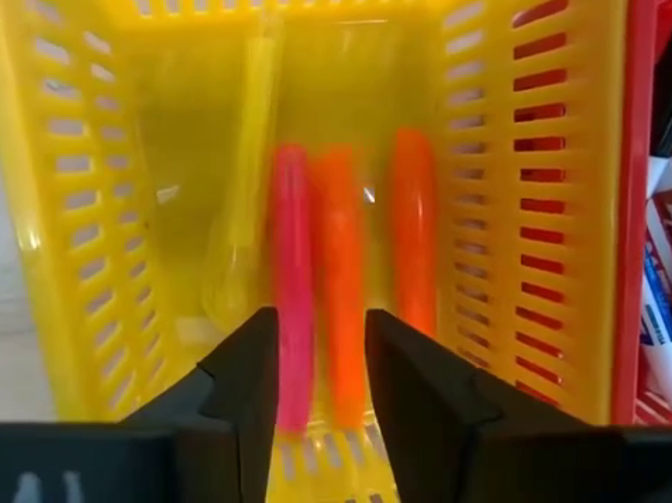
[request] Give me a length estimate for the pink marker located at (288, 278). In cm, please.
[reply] 8.3 centimeters
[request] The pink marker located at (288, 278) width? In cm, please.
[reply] 1.1 centimeters
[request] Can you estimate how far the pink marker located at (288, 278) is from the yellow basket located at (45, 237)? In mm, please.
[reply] 66 millimeters
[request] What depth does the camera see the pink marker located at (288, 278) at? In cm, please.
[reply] 12.7 centimeters
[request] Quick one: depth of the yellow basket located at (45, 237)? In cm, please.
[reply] 7.6 centimeters
